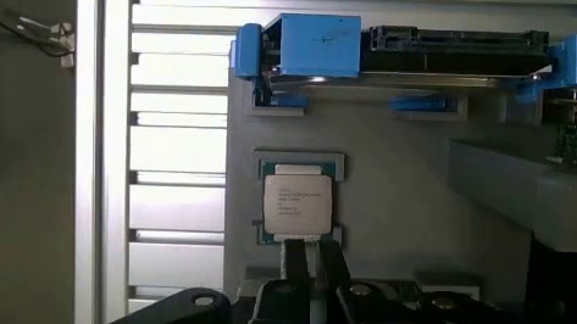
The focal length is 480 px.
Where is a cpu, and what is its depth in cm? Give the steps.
Location: (301, 202)
Endpoints: (264, 203), (332, 203)
Size in the image = 332 − 264 = 68 px
Physical size ≈ 4.2 cm
Depth = focal length × physical size / size in the image = 480 × 4.2 / 68 = 29.6 cm
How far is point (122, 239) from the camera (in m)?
0.32
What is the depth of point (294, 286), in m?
0.11
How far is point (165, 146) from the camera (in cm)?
32.0
